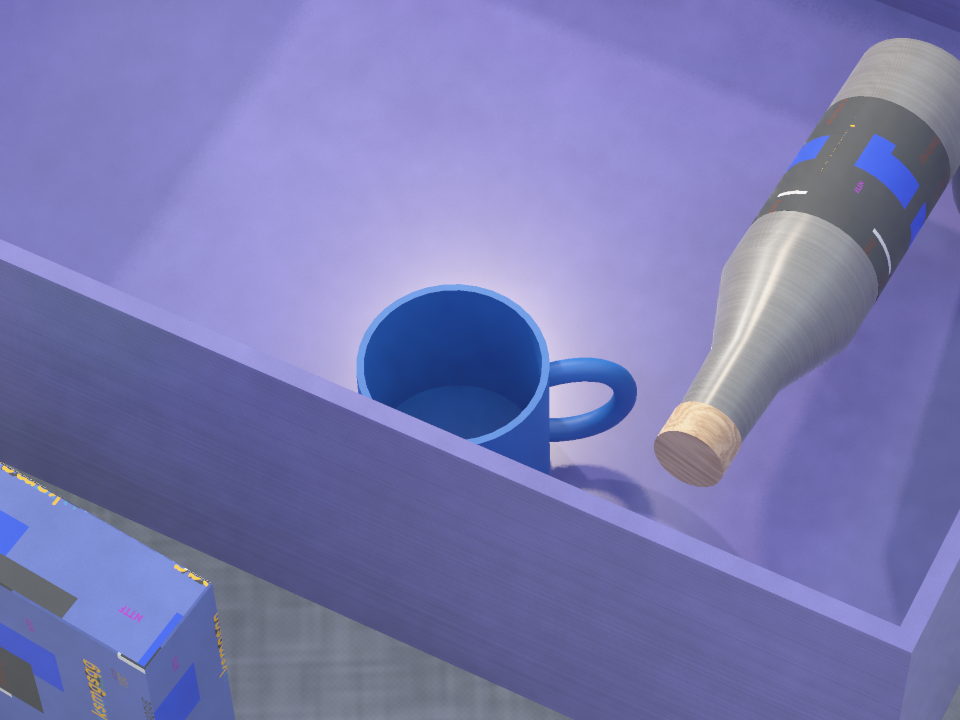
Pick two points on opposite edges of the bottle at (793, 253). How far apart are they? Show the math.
Real size ≈ 5.9 cm
Edges: (750, 225), (872, 305)
Size in pixels = √((872 − 750)² + (305 − 225)²) = 146 px
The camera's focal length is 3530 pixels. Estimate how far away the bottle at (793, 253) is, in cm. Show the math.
Distance = focal length × real size ÷ size in pixels = 3530 × 5.9 ÷ 146 = 142.7 cm
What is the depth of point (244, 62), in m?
1.612
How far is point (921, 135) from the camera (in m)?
1.461
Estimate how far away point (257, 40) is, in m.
1.619
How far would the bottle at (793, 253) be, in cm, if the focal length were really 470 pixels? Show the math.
Distance = focal length × real size ÷ size in pixels = 470 × 5.9 ÷ 146 = 19.0 cm
